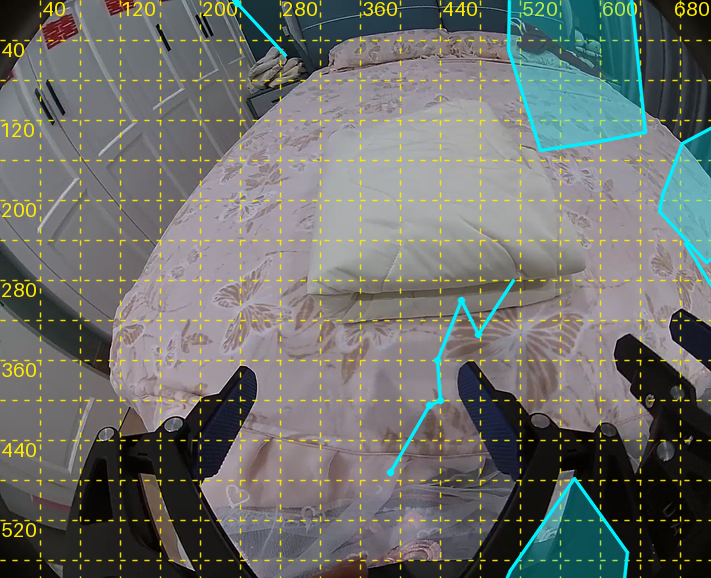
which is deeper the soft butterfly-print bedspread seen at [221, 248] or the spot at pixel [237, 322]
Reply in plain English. Of the soft butterfly-print bedspread seen at [221, 248] and the spot at pixel [237, 322], the camera is farther from the soft butterfly-print bedspread seen at [221, 248].
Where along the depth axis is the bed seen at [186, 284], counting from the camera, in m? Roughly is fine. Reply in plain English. The distance from the camera to the bed seen at [186, 284] is 0.39 m.
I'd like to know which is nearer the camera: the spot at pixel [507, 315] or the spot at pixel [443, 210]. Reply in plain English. The nearer to the camera, of the spot at pixel [507, 315] and the spot at pixel [443, 210], is the spot at pixel [443, 210].
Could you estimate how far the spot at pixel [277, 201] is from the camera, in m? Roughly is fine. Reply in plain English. The spot at pixel [277, 201] has a depth from the camera of 0.46 m.
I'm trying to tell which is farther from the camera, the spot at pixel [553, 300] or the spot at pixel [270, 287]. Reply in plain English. In this photo, of the spot at pixel [553, 300] and the spot at pixel [270, 287], the more distant one is the spot at pixel [270, 287].
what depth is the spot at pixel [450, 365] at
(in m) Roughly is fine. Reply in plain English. From the look of it, the spot at pixel [450, 365] is 0.23 m from the camera.
